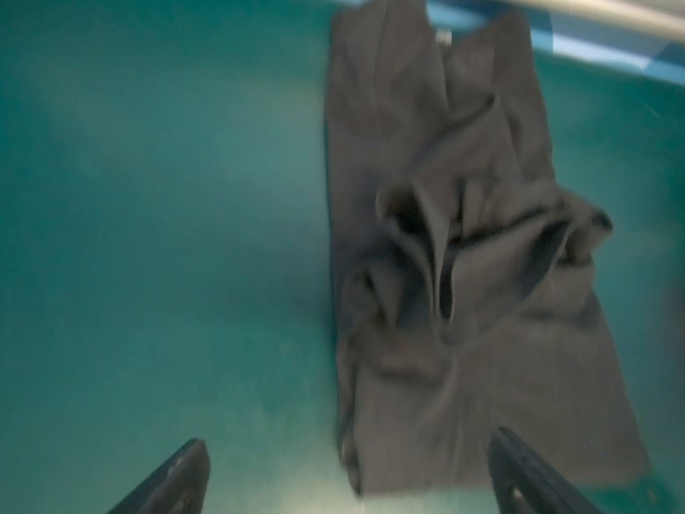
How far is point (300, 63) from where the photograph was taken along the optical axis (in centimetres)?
28.4

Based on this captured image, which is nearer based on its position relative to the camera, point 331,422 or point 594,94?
point 331,422

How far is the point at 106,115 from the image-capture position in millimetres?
242

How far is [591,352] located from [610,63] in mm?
326

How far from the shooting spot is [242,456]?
0.627ft

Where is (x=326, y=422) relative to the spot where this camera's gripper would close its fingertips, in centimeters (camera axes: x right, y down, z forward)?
(-1.2, 5.8, 11.1)

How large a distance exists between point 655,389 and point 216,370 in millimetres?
372

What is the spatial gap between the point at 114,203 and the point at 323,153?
0.170 metres

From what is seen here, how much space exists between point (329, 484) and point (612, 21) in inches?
19.77

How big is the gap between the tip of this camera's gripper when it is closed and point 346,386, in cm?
11.9

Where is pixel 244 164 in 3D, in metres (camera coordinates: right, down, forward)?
(-0.083, -0.073, 0.247)

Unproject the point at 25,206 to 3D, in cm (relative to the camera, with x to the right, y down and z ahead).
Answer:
(-23.3, -3.5, 21.5)

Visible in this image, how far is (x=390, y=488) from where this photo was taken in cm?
19.5

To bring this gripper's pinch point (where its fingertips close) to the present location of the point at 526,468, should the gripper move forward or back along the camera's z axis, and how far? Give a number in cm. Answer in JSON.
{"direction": "back", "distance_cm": 2.2}

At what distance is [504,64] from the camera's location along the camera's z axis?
0.312m

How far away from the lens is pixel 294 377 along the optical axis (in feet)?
0.683

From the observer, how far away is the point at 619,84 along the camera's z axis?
0.338 meters

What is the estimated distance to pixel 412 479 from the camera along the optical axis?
19.7 cm

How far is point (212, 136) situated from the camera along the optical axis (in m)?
0.250

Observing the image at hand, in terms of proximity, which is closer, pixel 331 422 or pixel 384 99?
pixel 331 422

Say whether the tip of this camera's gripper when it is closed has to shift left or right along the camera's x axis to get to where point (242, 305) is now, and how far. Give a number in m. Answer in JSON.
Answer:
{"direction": "left", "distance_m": 0.075}

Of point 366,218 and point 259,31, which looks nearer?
point 366,218

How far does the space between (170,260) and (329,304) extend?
0.125 metres

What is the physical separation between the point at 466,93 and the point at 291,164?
18.7cm

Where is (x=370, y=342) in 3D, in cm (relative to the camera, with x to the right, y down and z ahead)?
(2.1, 5.8, 20.7)

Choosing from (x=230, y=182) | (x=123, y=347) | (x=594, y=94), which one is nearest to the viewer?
(x=123, y=347)

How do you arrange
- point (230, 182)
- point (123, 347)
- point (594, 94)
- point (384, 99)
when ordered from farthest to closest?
point (594, 94) → point (384, 99) → point (230, 182) → point (123, 347)
